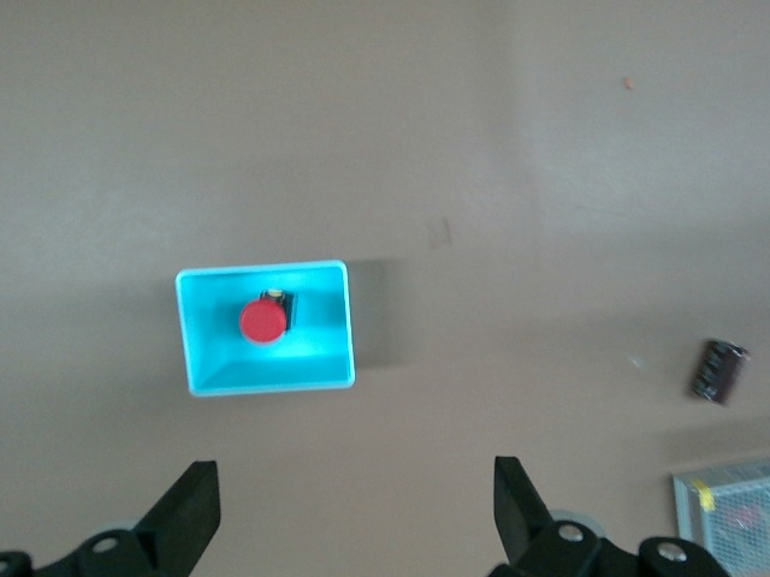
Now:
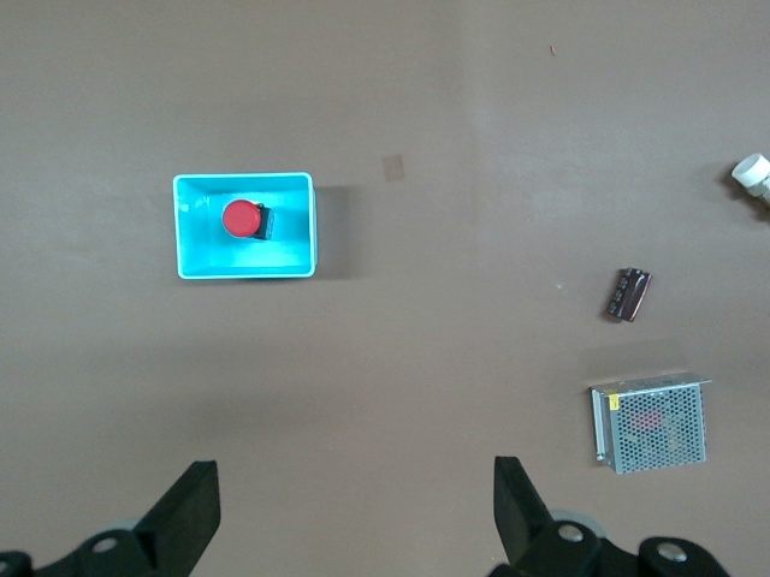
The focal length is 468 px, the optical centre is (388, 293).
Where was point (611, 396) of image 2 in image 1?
[702, 491]
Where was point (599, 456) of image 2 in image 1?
hidden
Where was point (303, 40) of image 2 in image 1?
[323, 84]
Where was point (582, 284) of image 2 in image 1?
[663, 358]
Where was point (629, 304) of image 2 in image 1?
[722, 384]
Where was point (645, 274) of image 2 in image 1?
[740, 351]
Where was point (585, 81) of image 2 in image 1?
[667, 118]
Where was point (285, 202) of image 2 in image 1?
[311, 283]
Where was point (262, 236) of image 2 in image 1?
[287, 329]
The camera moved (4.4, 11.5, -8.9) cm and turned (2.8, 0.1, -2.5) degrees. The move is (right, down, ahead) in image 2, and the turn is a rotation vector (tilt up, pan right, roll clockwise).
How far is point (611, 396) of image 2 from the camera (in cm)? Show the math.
In image 1: (702, 491)
Lens distortion: small
Without the rotation = (702, 491) rotated by (-2.8, -0.1, 2.5) degrees = (698, 532)
Shift in y = 532 - 396 = 136 px
Pixels from centre = 532 - 293 = 239 px
Depth = (focal length · move down - pixels from centre · move ahead) / shift = (468 · 11.5 - 239 · (-8.9)) / 136 = (5382 - (-2127.1)) / 136 = 7509.1 / 136 = 55.2 cm
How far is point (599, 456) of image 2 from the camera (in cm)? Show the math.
In image 1: hidden, so can't triangulate
Estimated depth ≈ 58.1 cm
